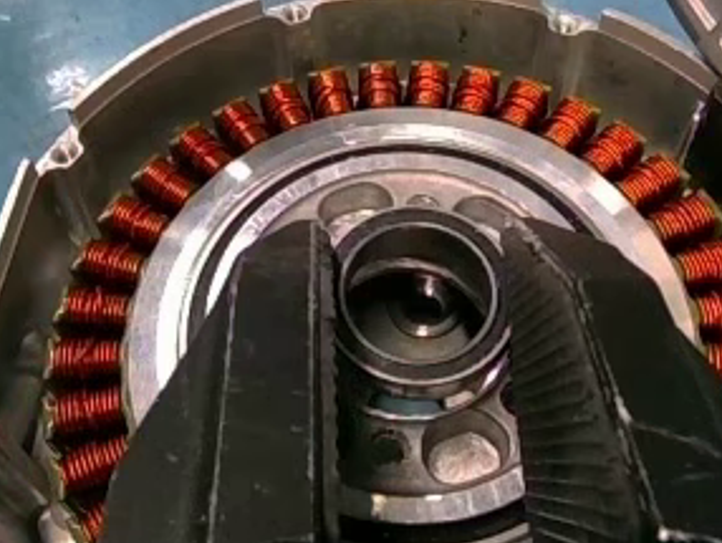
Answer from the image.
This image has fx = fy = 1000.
Prompt: At what distance from the camera does pixel column 473, row 175 appear? Give it in cm. Roughly is fine. Tell me briefly.
Response: 11 cm from the camera.

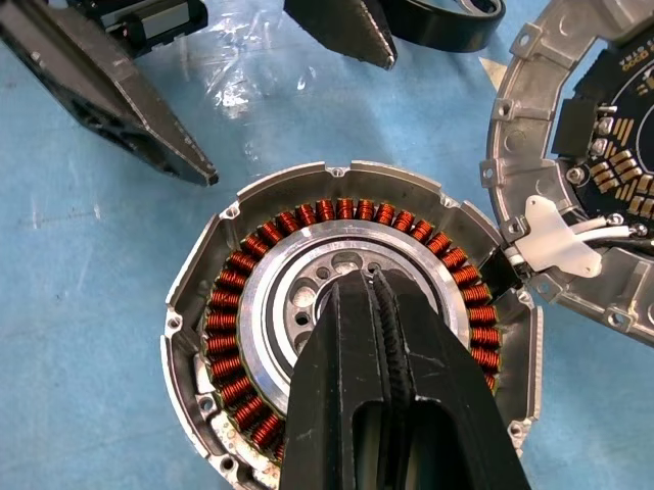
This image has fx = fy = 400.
Prompt: At what distance from the camera does the motor housing seen at column 268, row 308 appear? Give it in cm. Roughly is fine. Tell me briefly.
Response: 11 cm from the camera.

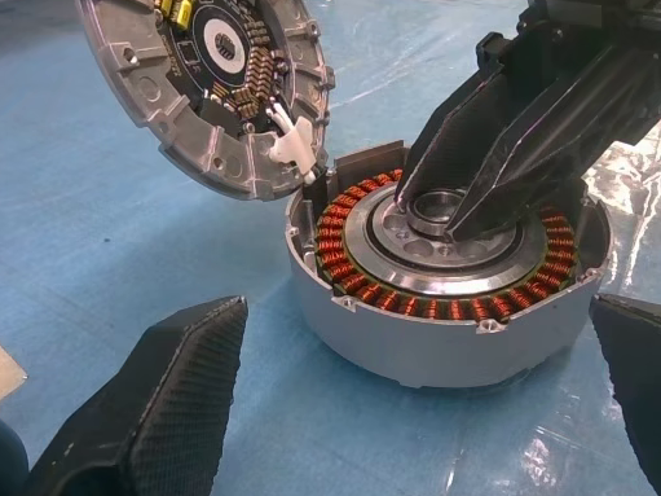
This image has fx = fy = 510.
Prompt: At what distance from the camera does the housing seen at column 448, row 294 appear? Give it in cm. Roughly is fine. Tell me briefly.
Response: 13 cm from the camera.

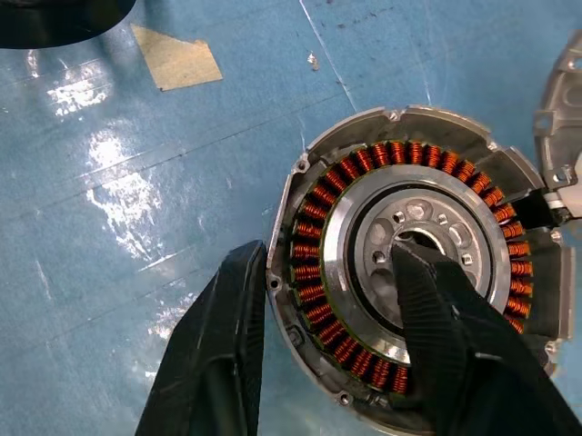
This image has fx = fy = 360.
Prompt: At what distance from the camera does the motor housing seen at column 364, row 177 appear? Give it in cm. Roughly is fine. Tell me briefly.
Response: 10 cm from the camera.

